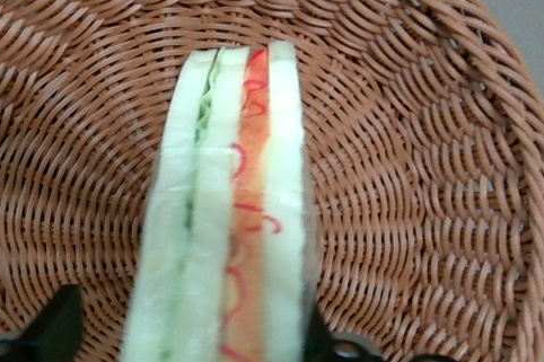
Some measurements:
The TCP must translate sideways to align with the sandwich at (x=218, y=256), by 11 mm right.
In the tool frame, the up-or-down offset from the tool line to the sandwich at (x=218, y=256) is 31 mm up.
